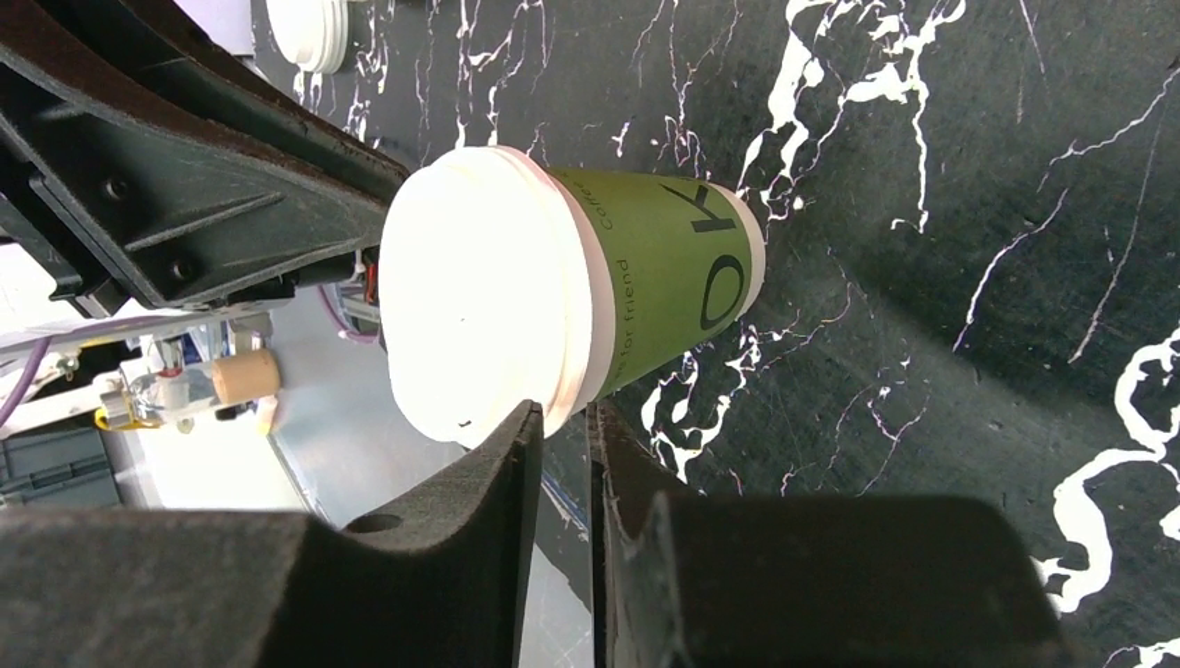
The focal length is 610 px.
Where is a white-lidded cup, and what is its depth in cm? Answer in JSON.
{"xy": [562, 274], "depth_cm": 14.7}
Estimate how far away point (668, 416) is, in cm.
29.0
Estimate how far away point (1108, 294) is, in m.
0.16
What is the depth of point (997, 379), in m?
0.18
